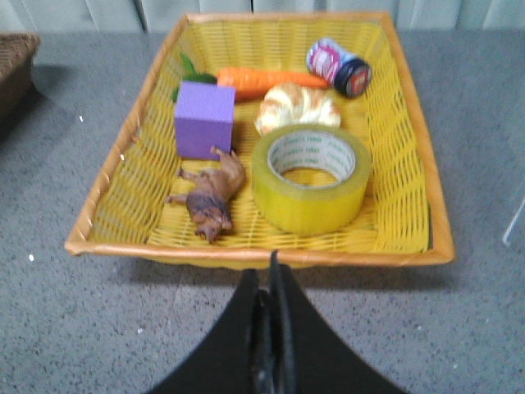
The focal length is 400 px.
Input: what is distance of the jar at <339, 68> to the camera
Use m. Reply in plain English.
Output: The distance between the lens and the jar at <339, 68> is 0.492 m.
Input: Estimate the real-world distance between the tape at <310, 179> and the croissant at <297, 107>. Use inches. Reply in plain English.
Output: The direct distance between the tape at <310, 179> and the croissant at <297, 107> works out to 3.4 in.
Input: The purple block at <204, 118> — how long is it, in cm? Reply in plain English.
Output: The length of the purple block at <204, 118> is about 8.3 cm.
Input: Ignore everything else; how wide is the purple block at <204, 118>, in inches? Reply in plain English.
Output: A gripper closing on the purple block at <204, 118> needs an opening of about 2.3 in.
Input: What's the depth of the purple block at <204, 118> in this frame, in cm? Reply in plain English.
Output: From where the picture was taken, the purple block at <204, 118> is about 41.3 cm away.
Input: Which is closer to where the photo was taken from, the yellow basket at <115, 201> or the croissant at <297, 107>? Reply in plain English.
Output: Depth-wise, of the yellow basket at <115, 201> and the croissant at <297, 107>, the nearer is the yellow basket.
